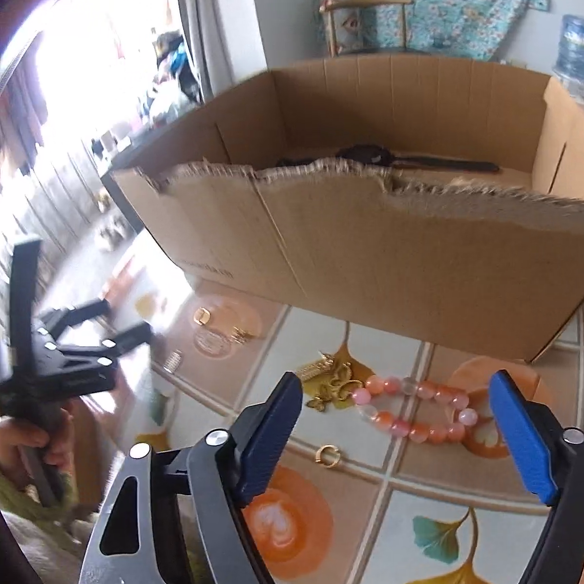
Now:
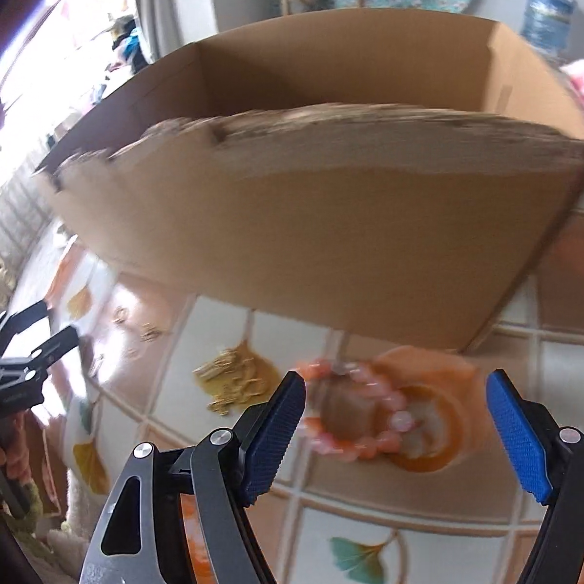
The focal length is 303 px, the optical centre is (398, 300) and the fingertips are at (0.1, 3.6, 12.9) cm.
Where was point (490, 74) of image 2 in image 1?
[545, 123]
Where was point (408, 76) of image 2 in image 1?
[474, 119]
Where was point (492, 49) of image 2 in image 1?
[547, 102]
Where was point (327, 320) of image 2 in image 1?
[416, 333]
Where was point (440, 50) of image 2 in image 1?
[502, 98]
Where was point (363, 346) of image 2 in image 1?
[447, 355]
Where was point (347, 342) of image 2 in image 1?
[433, 352]
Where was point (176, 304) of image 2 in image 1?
[266, 312]
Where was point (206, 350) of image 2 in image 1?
[302, 354]
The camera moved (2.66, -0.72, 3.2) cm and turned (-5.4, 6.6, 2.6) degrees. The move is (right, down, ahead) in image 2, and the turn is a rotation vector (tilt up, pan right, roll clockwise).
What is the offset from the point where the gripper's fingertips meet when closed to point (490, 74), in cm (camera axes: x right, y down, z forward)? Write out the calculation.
Same point in image 1: (545, 123)
Lens distortion: too large to triangulate
Estimated depth ≈ 18.2 cm
Right of the camera ≈ 7.3 cm
Down from the camera ≈ -17.8 cm
From the fingertips = (right, down, depth) - fingertips = (7.3, -17.8, 18.2) - (0.1, 3.6, 12.9) = (7.2, -21.4, 5.3) cm
Between the fingers? no
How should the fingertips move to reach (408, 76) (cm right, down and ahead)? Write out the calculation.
Same point in image 1: (474, 119)
Lens distortion: too large to triangulate
Estimated depth ≈ 20.2 cm
Right of the camera ≈ 0.9 cm
Down from the camera ≈ -18.7 cm
From the fingertips = (right, down, depth) - fingertips = (0.9, -18.7, 20.2) - (0.1, 3.6, 12.9) = (0.8, -22.3, 7.3) cm
Between the fingers? no
